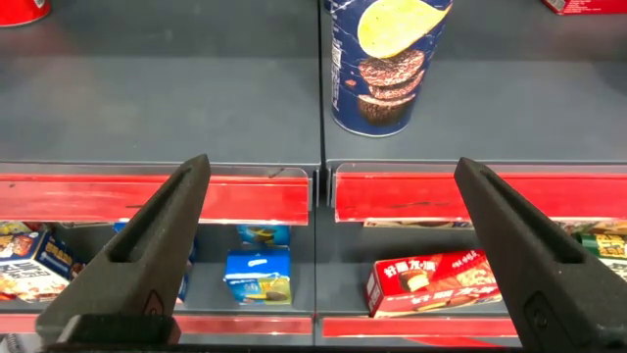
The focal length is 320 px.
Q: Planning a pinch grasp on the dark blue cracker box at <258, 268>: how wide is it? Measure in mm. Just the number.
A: 96
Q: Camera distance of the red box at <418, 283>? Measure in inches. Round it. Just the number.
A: 19
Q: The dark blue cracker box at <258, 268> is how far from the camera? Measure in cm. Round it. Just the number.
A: 48
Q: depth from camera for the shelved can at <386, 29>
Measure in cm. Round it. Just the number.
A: 20
